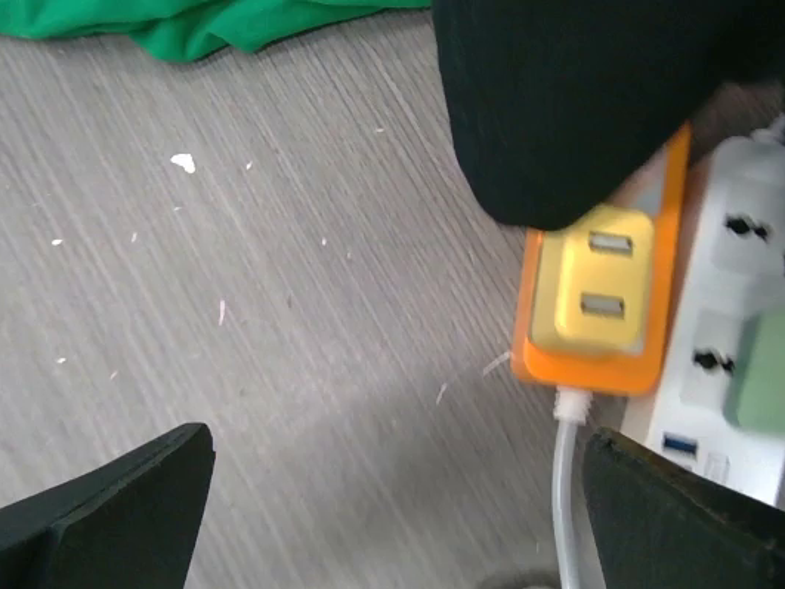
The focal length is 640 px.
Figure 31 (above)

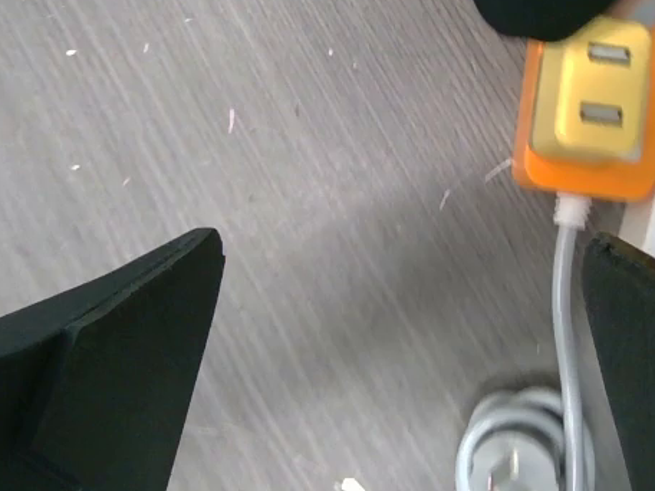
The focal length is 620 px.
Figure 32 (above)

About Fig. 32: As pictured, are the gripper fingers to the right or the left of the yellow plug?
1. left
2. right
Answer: 1
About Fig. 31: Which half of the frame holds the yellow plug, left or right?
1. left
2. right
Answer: 2
